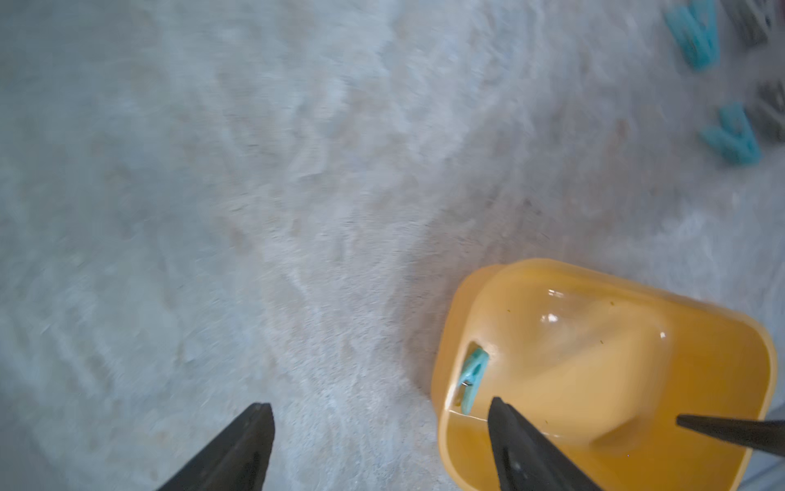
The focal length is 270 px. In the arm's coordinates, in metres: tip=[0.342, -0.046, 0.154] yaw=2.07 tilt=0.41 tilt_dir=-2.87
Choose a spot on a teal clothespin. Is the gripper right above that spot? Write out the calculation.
Teal clothespin: at (691, 21)
Spot straight below the gripper: (367, 305)
Error right in the picture ≈ 0.277 m
Error up in the picture ≈ 0.225 m
Picture right, in the arm's axes = (cos(yaw), sin(yaw)) = (cos(2.07), sin(2.07)) = (-0.479, 0.878)
Picture up, in the arm's axes = (-sin(yaw), cos(yaw)) = (-0.878, -0.479)
Move = error right * picture right + error up * picture up = 0.277 * (-0.479, 0.878) + 0.225 * (-0.878, -0.479) = (-0.330, 0.135) m
Target = tip + move = (0.342, -0.046) + (-0.330, 0.135) = (0.012, 0.089) m
Length of the move = sqrt((-0.330)^2 + 0.135^2) = 0.357 m
Lined up (within 0.02 m)? 0.357 >= 0.02, so no
